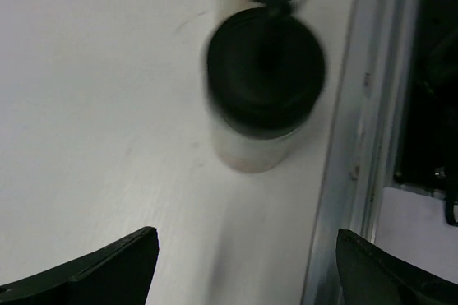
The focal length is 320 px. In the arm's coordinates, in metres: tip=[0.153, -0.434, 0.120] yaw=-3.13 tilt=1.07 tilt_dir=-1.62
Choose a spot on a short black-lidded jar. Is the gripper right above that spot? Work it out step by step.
Short black-lidded jar: pixel (266, 71)
Going straight down, the gripper lands at: (236, 243)
Error right in the picture ≈ 0.009 m
Error up in the picture ≈ 0.077 m
Picture right, in the arm's axes = (cos(yaw), sin(yaw)) = (cos(-3.13), sin(-3.13)) = (-1.000, -0.012)
Picture up, in the arm's axes = (-sin(yaw), cos(yaw)) = (0.012, -1.000)
Move = error right · picture right + error up · picture up = 0.009 · (-1.000, -0.012) + 0.077 · (0.012, -1.000) = (-0.008, -0.077) m
Target = tip + move = (0.153, -0.434) + (-0.008, -0.077) = (0.145, -0.511) m
Distance to move = √((-0.008)² + (-0.077)²) = 0.077 m
Lined up (within 0.02 m)? 0.077 ≥ 0.02, so no
